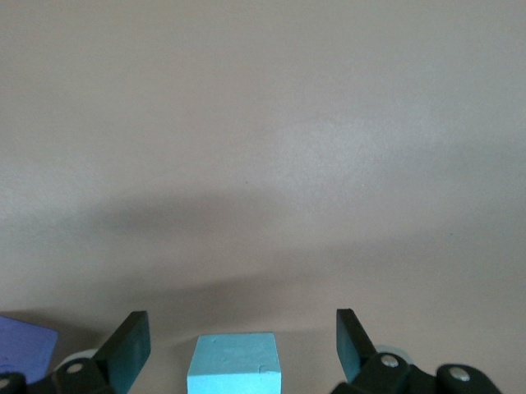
### Which way, right or left in the image, would the purple block at 26,344 be shoved if the light blue block at 231,363 were pushed straight into it?
Options: left | right
left

### From the camera's view, which side of the purple block at 26,344 should you push, right or left, to slide it away from the light blue block at 231,363?
Options: left | right
right

